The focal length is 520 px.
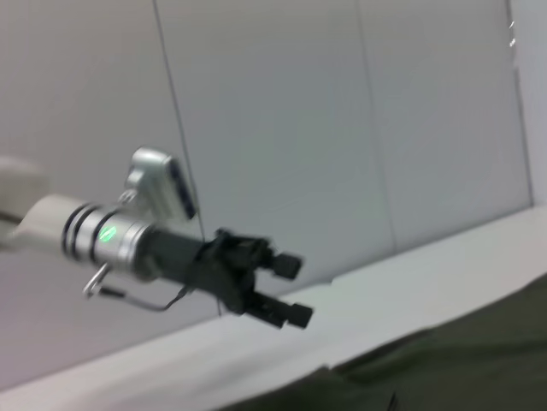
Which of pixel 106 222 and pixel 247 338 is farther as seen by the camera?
pixel 247 338

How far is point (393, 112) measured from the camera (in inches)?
42.45

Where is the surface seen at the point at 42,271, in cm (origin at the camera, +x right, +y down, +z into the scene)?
(-35.8, 9.8, 79.3)

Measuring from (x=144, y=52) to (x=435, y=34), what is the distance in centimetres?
62.2

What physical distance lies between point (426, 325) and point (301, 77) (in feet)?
1.697

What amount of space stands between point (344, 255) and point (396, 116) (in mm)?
310

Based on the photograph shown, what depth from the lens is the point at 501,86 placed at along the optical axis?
119.4 centimetres

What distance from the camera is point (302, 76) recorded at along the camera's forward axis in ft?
3.210

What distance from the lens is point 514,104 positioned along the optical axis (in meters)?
1.214

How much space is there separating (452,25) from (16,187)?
0.943 metres

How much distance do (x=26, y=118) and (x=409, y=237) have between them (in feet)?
2.522

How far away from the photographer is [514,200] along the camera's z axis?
4.060 ft

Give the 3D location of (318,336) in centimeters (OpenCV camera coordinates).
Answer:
(5.6, 18.2, 72.8)

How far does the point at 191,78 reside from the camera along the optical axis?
0.884 metres

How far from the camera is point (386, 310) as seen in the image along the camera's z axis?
775 millimetres

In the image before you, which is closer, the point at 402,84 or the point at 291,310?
the point at 291,310

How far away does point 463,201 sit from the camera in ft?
3.861

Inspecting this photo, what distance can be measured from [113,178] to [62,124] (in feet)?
0.358

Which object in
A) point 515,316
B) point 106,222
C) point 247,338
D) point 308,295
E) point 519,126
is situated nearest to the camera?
point 106,222

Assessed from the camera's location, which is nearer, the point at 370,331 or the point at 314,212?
the point at 370,331

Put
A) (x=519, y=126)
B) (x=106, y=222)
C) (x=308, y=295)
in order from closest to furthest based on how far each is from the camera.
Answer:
(x=106, y=222), (x=308, y=295), (x=519, y=126)

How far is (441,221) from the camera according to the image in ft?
3.789

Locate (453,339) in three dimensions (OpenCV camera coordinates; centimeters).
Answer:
(20.4, 15.4, 60.9)
